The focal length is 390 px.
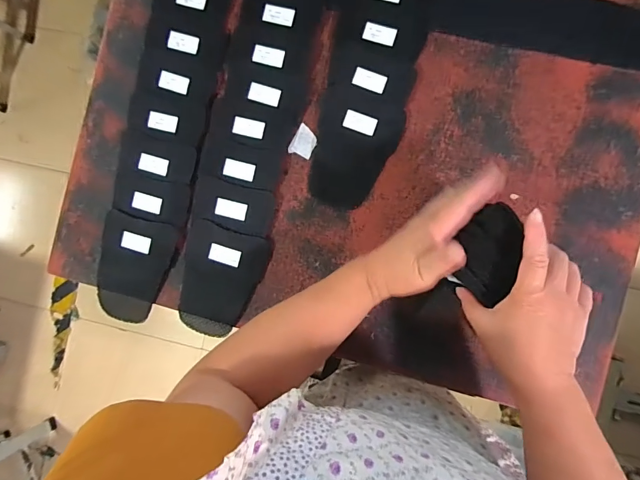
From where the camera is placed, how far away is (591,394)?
0.45 metres

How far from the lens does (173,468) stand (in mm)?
254

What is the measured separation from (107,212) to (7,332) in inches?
49.18

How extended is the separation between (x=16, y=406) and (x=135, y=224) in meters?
1.43

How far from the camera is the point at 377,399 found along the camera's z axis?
0.46m

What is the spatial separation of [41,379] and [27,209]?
0.63m

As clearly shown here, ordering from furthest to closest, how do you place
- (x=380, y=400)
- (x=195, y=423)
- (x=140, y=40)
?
(x=140, y=40) → (x=380, y=400) → (x=195, y=423)

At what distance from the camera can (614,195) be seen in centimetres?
45.2

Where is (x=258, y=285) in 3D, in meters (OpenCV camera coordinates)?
(-0.078, 0.058, 0.496)

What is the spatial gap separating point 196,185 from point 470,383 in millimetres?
415

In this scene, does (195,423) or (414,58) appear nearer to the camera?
(195,423)

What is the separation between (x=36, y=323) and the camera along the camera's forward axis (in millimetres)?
1371

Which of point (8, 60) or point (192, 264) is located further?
point (8, 60)

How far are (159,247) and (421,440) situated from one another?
0.38 m

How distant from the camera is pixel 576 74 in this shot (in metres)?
0.46

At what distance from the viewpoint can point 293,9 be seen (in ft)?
1.62

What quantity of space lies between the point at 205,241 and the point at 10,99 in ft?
4.74

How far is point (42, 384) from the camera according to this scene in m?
1.43

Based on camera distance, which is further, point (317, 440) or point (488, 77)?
point (488, 77)

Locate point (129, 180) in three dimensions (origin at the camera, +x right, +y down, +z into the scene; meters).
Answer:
(-0.245, -0.077, 0.505)

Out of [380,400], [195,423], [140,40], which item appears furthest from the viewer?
[140,40]

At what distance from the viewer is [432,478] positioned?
27.3 cm

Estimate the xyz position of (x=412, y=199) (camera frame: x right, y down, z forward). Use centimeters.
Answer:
(11.4, -4.9, 48.1)
